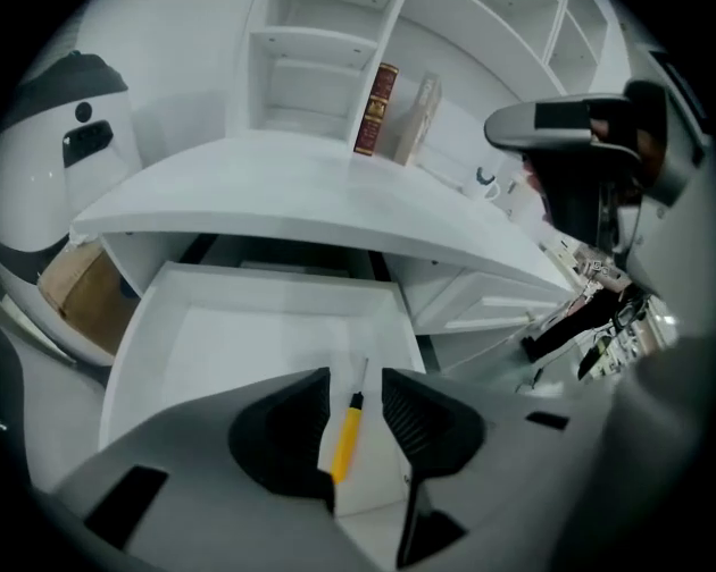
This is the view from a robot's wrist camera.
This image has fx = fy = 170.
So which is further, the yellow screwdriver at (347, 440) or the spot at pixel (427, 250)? The yellow screwdriver at (347, 440).
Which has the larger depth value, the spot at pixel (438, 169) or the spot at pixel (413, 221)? The spot at pixel (438, 169).
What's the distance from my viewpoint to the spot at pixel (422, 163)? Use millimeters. 569 mm.
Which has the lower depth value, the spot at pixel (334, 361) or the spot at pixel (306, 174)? The spot at pixel (306, 174).
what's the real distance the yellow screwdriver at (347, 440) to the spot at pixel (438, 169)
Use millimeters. 861 mm.
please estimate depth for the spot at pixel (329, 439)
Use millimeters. 163 mm.
